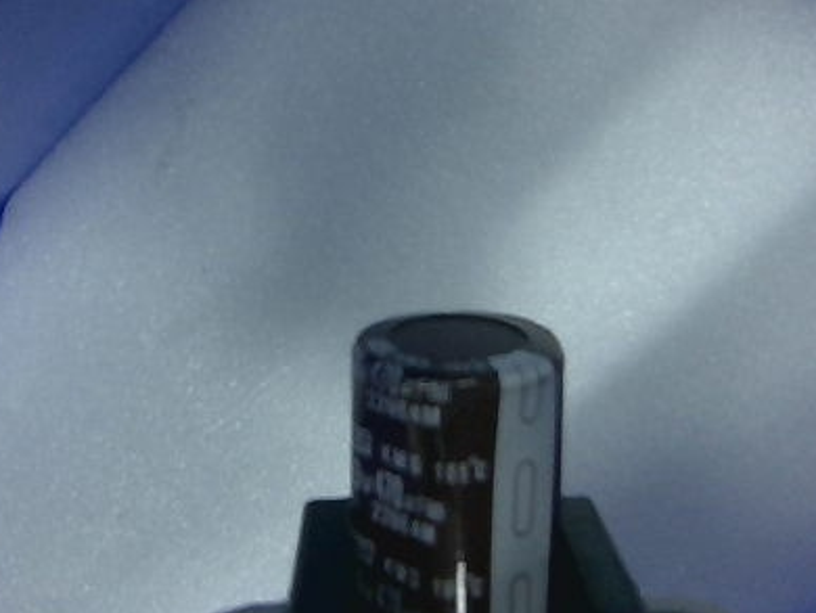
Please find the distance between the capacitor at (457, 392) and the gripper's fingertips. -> Approx. 5 cm
